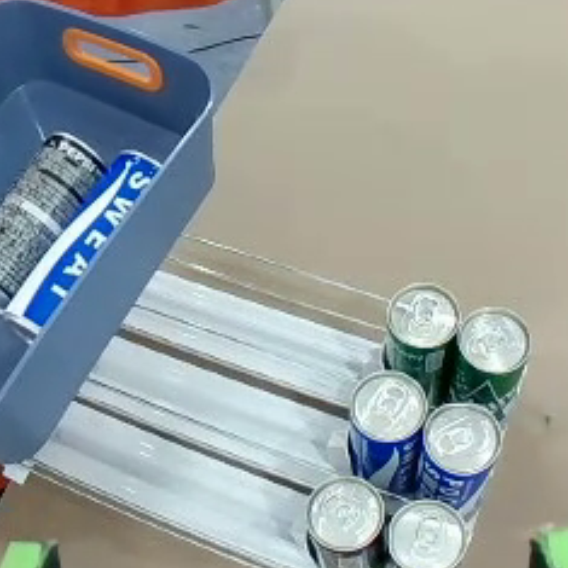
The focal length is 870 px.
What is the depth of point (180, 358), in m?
0.755
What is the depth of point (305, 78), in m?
0.930
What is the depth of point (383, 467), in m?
0.594
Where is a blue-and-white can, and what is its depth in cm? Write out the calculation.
Location: (387, 409)
Endpoints: (350, 425), (419, 437)
Span in pixels = sqrt((419 - 350)**2 + (437 - 425)**2) = 70 px
Actual span ~ 4.6 cm
Depth = focal length * actual span / span in pixels = 870 * 4.6 / 70 = 57.2 cm
